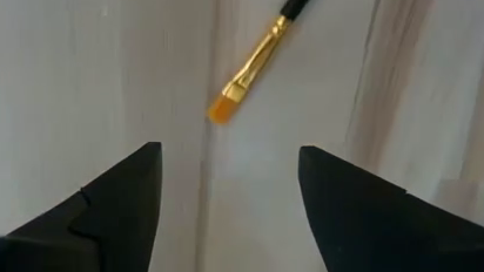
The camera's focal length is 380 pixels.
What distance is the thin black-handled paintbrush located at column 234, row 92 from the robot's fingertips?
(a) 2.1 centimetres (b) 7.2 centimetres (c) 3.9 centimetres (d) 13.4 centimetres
(c)
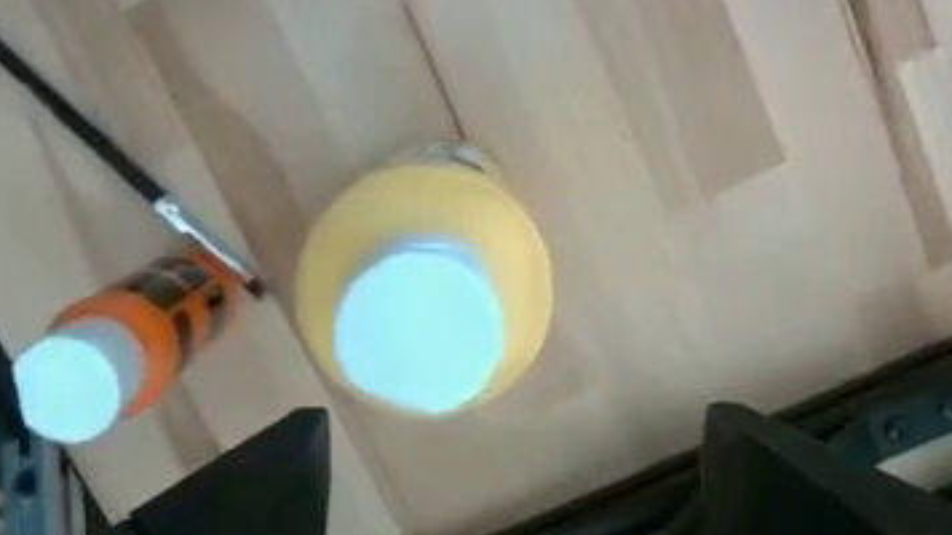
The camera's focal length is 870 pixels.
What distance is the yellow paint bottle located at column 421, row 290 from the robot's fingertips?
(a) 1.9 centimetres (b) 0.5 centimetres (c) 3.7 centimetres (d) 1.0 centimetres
(c)
